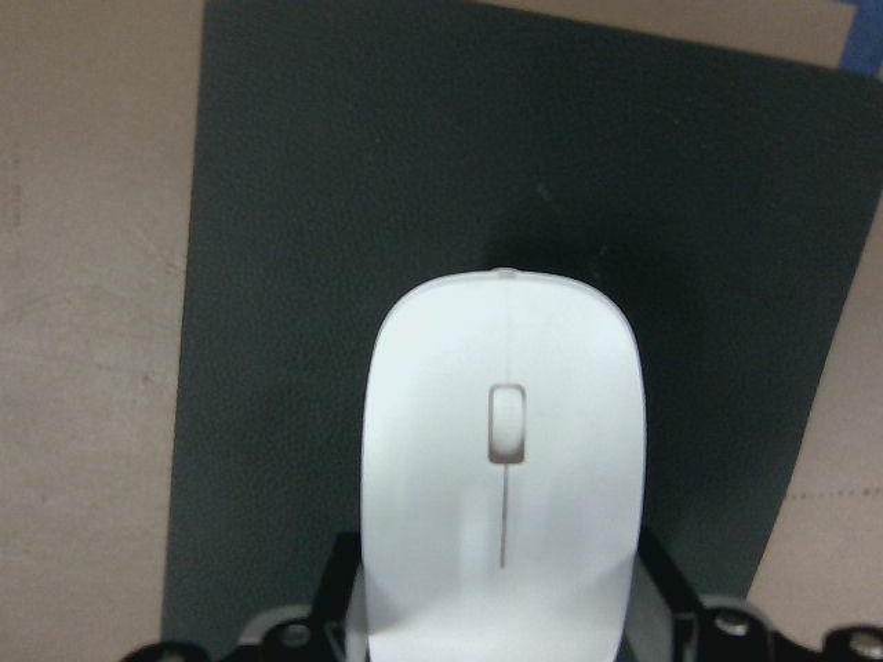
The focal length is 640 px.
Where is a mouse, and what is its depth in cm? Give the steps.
Pixel: (504, 428)
Edges: (362, 465), (643, 465)
Span in pixels = 643 - 362 = 281 px
Actual span: about 6.1 cm
Depth = focal length * actual span / span in pixels = 640 * 6.1 / 281 = 13.9 cm
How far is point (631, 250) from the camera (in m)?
0.16
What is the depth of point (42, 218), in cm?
15.8
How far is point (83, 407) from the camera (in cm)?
17.0
